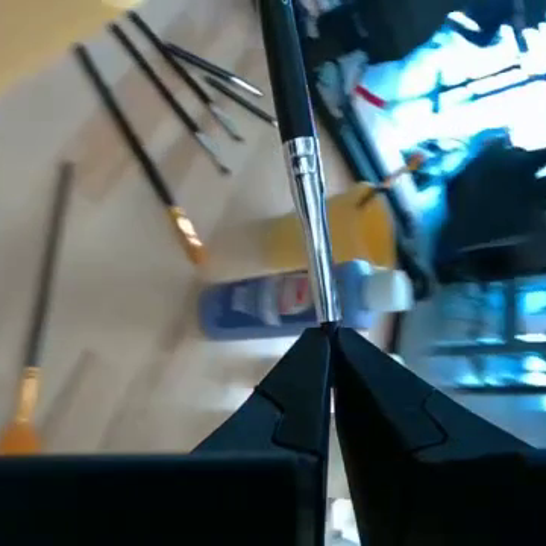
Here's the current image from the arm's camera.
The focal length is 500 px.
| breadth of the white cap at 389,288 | 33 mm. |
